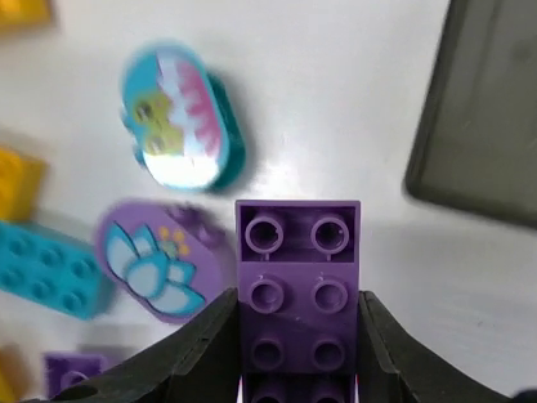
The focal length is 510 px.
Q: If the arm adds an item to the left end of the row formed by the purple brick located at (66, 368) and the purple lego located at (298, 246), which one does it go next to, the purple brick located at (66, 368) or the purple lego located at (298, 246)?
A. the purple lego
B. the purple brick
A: B. the purple brick
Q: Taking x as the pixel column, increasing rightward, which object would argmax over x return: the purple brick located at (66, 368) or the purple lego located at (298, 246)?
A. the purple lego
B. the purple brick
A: A. the purple lego
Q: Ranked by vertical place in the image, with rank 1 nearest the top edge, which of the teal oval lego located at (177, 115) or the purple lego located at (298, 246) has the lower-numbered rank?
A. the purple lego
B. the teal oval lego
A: B. the teal oval lego
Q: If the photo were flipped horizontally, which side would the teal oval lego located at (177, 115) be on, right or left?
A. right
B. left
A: A. right
